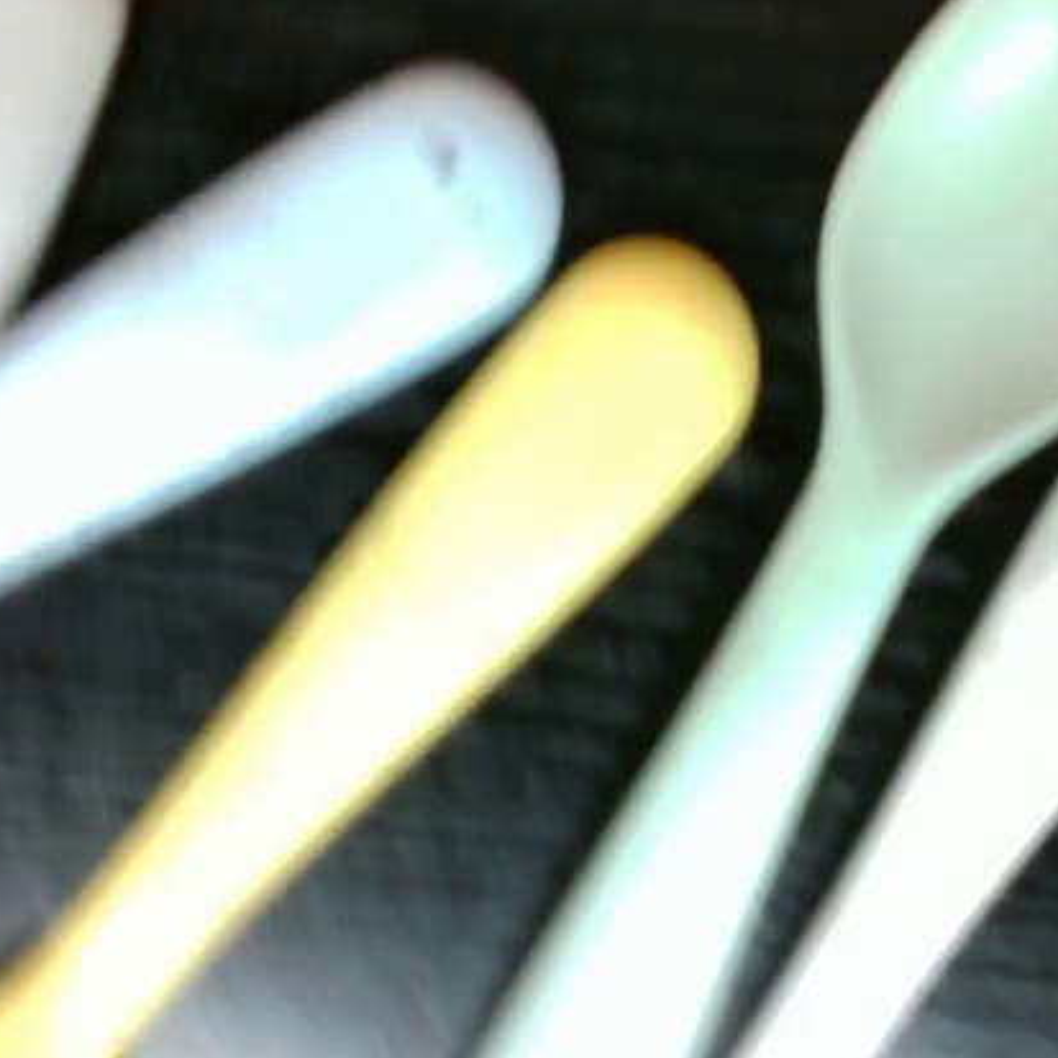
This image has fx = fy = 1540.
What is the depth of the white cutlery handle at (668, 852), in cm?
18.8
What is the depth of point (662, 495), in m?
0.17
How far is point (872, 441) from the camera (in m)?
0.17
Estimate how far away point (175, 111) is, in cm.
15.9
